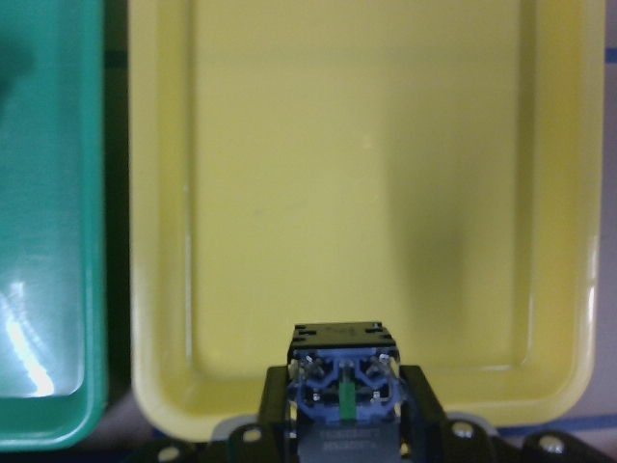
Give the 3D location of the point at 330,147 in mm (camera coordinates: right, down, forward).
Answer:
(10, -49, 268)

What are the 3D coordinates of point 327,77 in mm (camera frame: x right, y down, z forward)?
(8, -90, 267)

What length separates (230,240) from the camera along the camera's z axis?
26.7 centimetres

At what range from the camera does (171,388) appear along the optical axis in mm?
245

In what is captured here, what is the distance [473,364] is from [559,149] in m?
0.142

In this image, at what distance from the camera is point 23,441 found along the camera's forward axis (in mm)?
241

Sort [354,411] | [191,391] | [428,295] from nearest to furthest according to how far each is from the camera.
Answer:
[354,411]
[191,391]
[428,295]

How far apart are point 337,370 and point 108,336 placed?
0.177 m

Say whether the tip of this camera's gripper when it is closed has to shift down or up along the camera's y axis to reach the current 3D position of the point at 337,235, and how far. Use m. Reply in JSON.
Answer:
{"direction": "up", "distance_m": 0.056}

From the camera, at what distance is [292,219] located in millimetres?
269

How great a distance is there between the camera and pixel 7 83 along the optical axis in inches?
9.97

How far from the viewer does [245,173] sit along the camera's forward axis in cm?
26.6

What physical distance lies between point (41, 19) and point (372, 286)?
9.77 inches

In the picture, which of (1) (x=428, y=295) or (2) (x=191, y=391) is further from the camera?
(1) (x=428, y=295)

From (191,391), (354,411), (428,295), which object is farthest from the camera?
(428,295)

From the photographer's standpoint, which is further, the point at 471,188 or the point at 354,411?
the point at 471,188

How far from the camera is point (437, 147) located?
0.273m

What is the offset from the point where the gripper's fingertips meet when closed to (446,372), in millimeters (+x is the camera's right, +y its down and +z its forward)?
(73, 31, 122)

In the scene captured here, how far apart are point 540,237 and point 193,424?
0.234m

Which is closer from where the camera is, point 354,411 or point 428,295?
point 354,411

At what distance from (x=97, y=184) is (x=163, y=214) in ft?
0.122

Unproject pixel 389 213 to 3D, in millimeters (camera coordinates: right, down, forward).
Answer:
(46, -9, 272)

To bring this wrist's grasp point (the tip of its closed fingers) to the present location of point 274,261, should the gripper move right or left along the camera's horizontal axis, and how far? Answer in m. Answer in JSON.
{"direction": "left", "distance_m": 0.035}

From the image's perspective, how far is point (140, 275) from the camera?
0.781 feet

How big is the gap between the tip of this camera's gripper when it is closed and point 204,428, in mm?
121

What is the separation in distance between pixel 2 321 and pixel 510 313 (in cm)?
30.8

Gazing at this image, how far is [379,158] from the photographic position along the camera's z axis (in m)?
0.270
